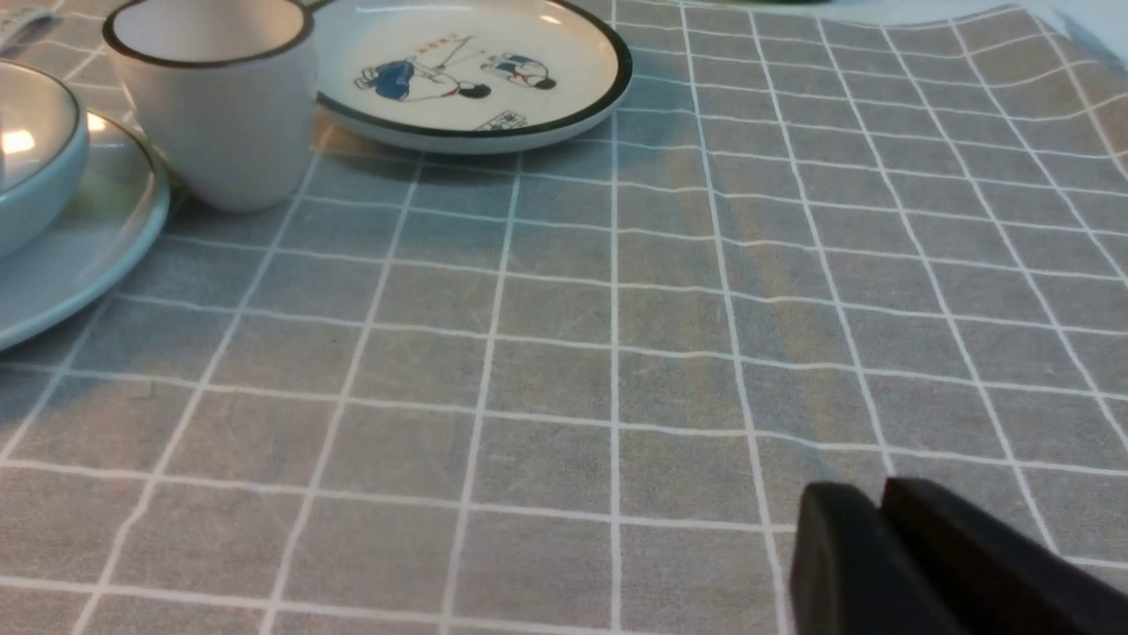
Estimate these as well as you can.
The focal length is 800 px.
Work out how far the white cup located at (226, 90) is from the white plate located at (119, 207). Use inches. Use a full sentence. Measured in 3D, the distance from the white cup located at (226, 90) to the white plate located at (119, 207) is 3.0 inches.
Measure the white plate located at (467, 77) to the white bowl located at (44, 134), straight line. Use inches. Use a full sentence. In the real scene, the white plate located at (467, 77) and the white bowl located at (44, 134) are separated by 8.5 inches, point to point.
